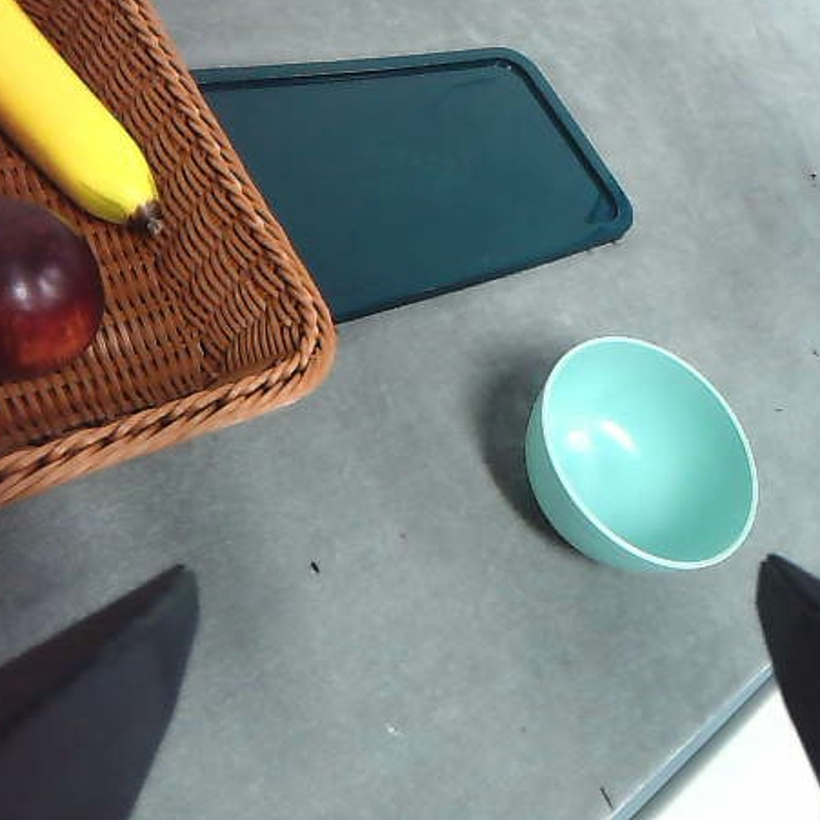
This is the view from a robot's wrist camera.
How far is it, along the gripper's heading, from the fingertips to the dark maroon plum @ (8, 286)?
=> 0.170 m more.
Sideways distance, fingertips to the brown wicker basket @ (231, 293)?
=> 0.108 m to the left or so.
To line the tool tip up with the yellow banana @ (30, 77), do you move up or down in the image?
=> Go up.
sideways + vertical offset from gripper axis to the dark maroon plum @ (8, 286)
=> About 0.161 m to the left and 0.004 m up.
Operator check: the yellow banana @ (30, 77) left or right of TCP?
=> Left, as far as I can tell.
fingertips to the teal bowl @ (646, 455) under 0.55 m? Answer yes or no.
=> yes
How far is the yellow banana @ (30, 77) from where the picture was taken?
=> It's 0.343 m away.
